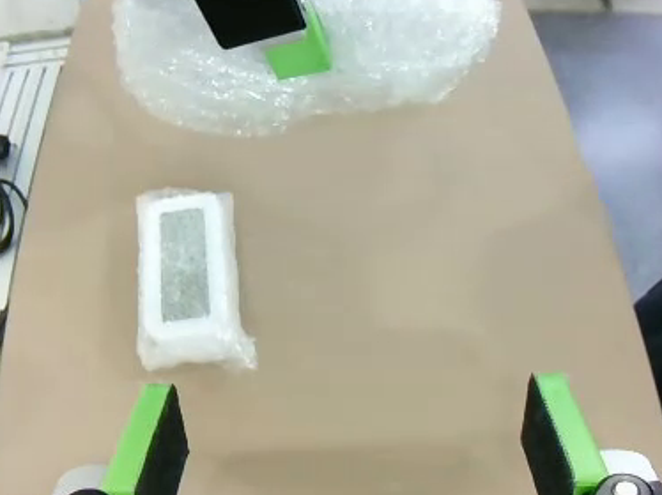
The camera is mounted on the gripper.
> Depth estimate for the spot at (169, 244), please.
Its depth is about 546mm.
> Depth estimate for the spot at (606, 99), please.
Its depth is about 1946mm.
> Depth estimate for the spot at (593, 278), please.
Its depth is about 584mm.
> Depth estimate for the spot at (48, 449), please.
Its depth is about 508mm.
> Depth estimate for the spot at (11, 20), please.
Its depth is about 1940mm.
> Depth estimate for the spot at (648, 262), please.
Its depth is about 1640mm.
